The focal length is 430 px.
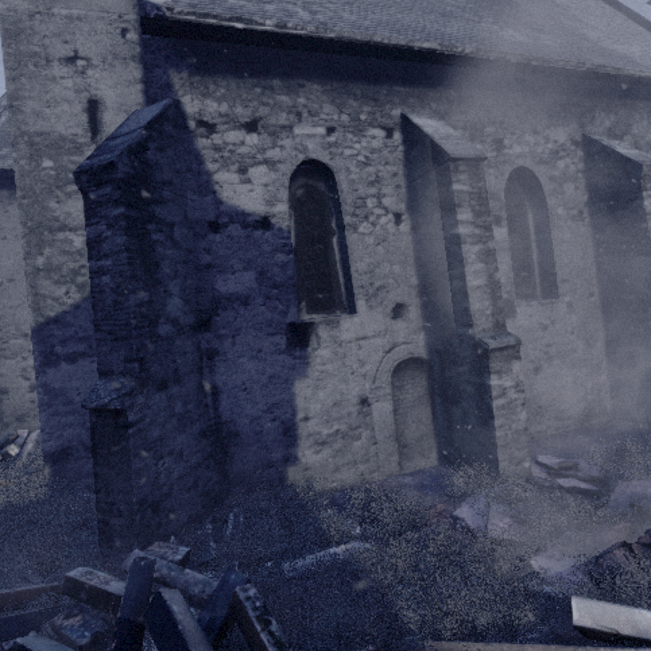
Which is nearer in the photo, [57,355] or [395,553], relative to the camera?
[395,553]

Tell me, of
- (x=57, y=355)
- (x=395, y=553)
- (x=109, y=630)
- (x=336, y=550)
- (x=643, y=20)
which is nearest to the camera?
(x=109, y=630)

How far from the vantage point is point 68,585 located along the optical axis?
4.31 metres

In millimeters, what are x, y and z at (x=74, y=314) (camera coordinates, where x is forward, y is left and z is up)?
(7931, 4622, 218)

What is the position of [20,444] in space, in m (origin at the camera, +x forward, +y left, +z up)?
(10.35, 7.22, -2.78)

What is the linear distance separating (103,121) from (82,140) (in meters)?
0.54

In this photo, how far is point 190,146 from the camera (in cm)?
631

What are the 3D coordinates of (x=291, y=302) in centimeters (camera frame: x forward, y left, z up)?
(685, 54, 38)

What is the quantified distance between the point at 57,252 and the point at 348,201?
17.7 ft

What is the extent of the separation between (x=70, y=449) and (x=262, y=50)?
7.64 m

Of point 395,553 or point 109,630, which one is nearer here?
point 109,630

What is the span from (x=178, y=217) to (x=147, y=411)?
2.67 metres

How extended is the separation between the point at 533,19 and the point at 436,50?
17.1 feet

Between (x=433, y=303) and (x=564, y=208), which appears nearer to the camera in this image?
(x=433, y=303)

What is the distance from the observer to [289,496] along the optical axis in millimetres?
6465

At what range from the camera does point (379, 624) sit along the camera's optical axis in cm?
379

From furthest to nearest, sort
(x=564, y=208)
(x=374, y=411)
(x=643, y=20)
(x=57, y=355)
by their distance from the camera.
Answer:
(x=643, y=20), (x=564, y=208), (x=57, y=355), (x=374, y=411)

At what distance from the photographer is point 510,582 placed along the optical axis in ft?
13.2

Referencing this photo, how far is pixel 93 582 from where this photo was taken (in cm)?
428

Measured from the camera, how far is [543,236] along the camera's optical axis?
8790 millimetres

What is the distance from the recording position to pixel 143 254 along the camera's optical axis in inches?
210

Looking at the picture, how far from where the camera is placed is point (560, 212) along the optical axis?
8681 millimetres

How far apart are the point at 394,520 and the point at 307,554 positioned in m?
1.17
